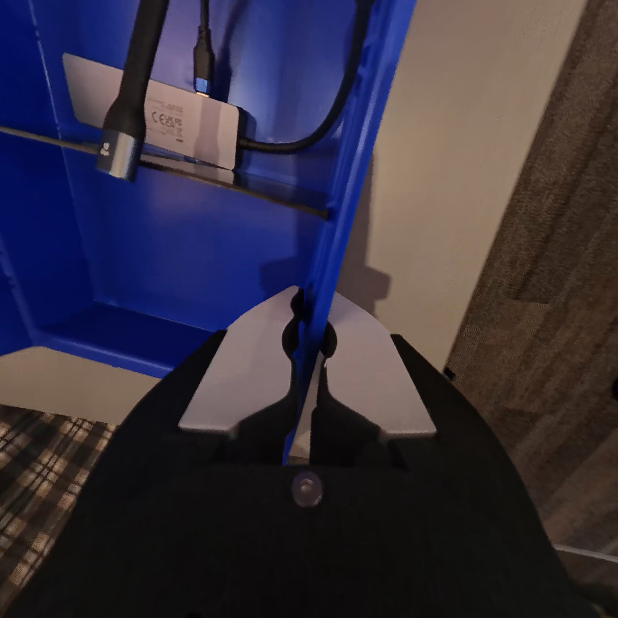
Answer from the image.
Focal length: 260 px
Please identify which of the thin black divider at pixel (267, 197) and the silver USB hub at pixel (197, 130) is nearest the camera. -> Of the thin black divider at pixel (267, 197) and the silver USB hub at pixel (197, 130), the shallower in depth is the thin black divider.
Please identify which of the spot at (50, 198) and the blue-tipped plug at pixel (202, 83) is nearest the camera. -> Of the spot at (50, 198) and the blue-tipped plug at pixel (202, 83), the shallower in depth is the blue-tipped plug at pixel (202, 83).
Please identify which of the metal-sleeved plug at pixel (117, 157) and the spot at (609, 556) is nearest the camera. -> Of the metal-sleeved plug at pixel (117, 157) and the spot at (609, 556), the shallower in depth is the metal-sleeved plug at pixel (117, 157).
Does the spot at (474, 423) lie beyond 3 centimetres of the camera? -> yes
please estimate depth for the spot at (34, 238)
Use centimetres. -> The camera sees the spot at (34, 238) at a depth of 17.2 centimetres.
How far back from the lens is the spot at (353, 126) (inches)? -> The estimated depth of the spot at (353, 126) from the camera is 3.4 inches.
